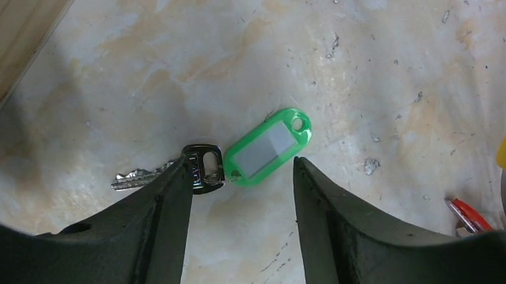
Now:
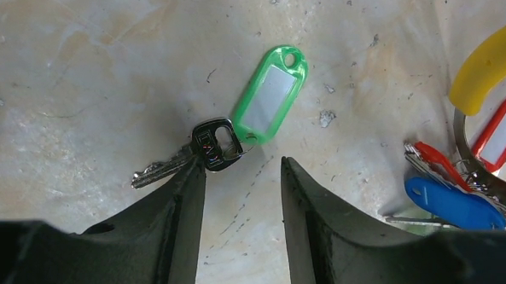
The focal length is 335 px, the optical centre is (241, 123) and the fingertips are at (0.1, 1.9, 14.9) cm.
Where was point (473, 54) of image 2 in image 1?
out of view
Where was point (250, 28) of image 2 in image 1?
[306, 78]
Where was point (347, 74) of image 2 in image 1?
[392, 126]
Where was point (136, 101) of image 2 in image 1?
[201, 132]
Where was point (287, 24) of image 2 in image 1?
[340, 76]
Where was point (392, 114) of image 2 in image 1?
[435, 168]
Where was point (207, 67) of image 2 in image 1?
[266, 108]
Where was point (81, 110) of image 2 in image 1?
[152, 137]
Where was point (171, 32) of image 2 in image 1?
[238, 76]
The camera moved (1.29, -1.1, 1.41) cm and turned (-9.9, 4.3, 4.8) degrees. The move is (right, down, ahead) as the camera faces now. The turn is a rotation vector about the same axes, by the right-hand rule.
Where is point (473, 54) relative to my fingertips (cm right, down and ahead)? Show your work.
Same point in image 1: out of view, so can't triangulate
Depth ≈ 14.1 cm
Right of the camera ≈ 9.9 cm
Down from the camera ≈ -3.0 cm
From the fingertips = (right, down, depth) - fingertips = (9.9, -3.0, 14.1) - (0.1, 1.9, 14.9) = (9.8, -4.9, -0.8) cm
If I closed now, would that point be between the fingertips? no
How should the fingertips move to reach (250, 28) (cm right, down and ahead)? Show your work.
Same point in image 1: (306, 78)
Lens distortion: small
Corrected for the turn = (306, 78) rotated by (9.9, -4.3, -4.8) degrees = (276, 13)
Parallax in x = 276 - 250 = 26 px
Pixels from centre = 276 - 241 = 35 px
Depth = (focal length · move right - pixels from centre · move ahead) / parallax = (335 · 1.29 - 35 · 1.41) / 26 = (432.15 - 49.35) / 26 = 382.8 / 26 = 14.7 cm
Right of the camera = (x - centre x) · depth / focal length = (250 - 241) · 14.7 / 335 = 0.4 cm
Down from the camera = (y - centre y) · depth / focal length = (28 - 123) · 14.7 / 335 = -4.2 cm
From the fingertips = (right, down, depth) - fingertips = (0.4, -4.2, 14.7) - (0.1, 1.9, 14.9) = (0.3, -6.1, -0.2) cm
If I closed now, would that point be between the fingertips? no
